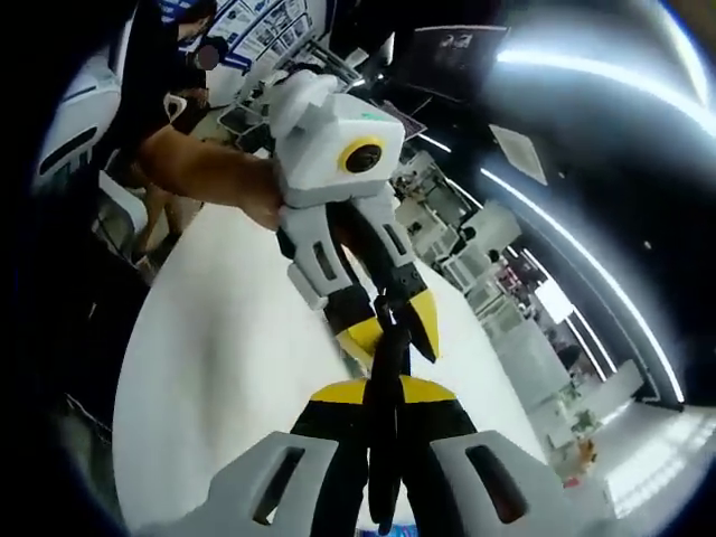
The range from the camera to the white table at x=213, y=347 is 0.19 meters.
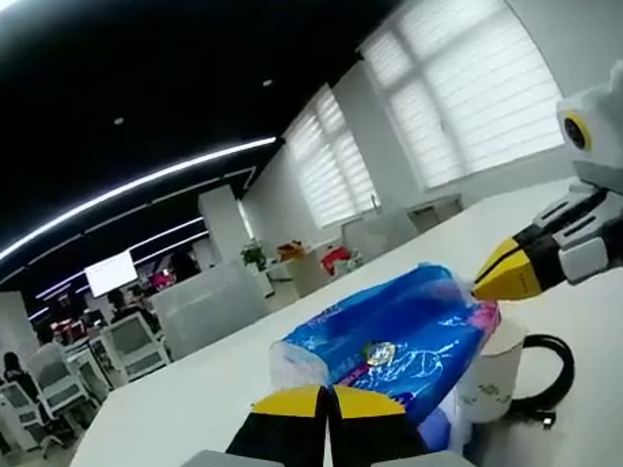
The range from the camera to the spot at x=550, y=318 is 0.29 meters.
